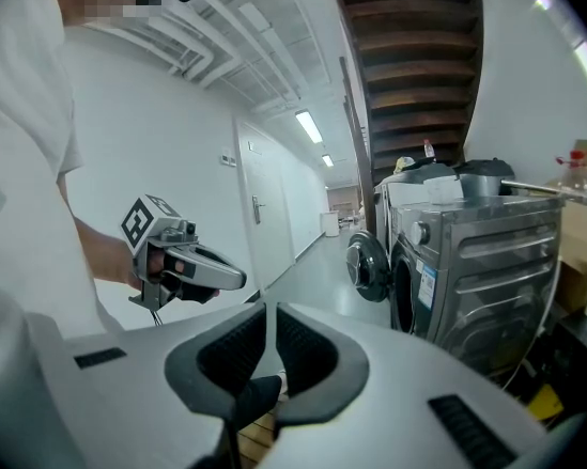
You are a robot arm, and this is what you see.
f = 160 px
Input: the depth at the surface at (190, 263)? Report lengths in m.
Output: 0.165 m
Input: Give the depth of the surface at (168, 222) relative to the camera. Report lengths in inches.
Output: 6.8 in
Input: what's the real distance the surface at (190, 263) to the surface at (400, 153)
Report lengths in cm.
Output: 237.8 cm
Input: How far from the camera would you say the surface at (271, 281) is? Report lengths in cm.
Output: 201.1 cm
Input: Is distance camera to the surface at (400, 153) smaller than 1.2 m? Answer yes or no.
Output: No
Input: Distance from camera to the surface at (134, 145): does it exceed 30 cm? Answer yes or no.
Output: Yes
